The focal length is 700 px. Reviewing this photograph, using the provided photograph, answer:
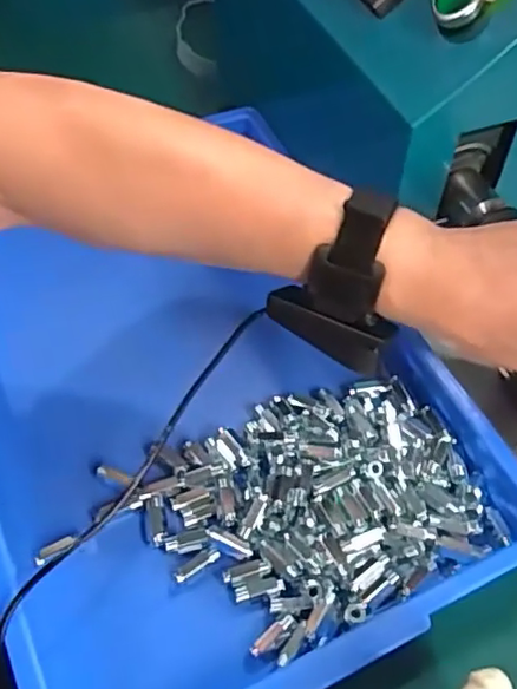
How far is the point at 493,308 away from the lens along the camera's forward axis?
317 mm

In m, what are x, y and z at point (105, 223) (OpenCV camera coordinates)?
(-0.074, -0.059, 0.357)

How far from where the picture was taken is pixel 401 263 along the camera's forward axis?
32.9 cm

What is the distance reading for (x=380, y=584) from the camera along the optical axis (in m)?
0.378

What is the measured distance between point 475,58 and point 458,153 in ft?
0.237

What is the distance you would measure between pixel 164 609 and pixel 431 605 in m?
0.147

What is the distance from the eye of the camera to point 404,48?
415mm

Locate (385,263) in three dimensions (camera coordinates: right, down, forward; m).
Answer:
(0.061, -0.038, 0.329)

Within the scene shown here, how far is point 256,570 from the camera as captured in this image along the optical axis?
39.3 centimetres

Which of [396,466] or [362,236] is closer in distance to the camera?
[362,236]

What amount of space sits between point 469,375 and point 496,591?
14.0 cm

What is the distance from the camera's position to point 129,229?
35.6 centimetres

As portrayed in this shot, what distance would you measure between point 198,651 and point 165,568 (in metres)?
0.051

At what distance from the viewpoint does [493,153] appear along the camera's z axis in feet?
1.508

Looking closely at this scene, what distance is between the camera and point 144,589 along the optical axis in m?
0.394

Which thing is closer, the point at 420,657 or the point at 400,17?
the point at 420,657

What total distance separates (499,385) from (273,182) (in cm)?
21.0

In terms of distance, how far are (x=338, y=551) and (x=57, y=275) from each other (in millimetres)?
288

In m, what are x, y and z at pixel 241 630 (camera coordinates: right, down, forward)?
(-0.009, 0.158, 0.380)

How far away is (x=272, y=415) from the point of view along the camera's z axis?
1.495 feet

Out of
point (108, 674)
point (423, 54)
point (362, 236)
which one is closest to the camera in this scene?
point (362, 236)

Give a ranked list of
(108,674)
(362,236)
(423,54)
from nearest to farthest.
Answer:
1. (362,236)
2. (108,674)
3. (423,54)
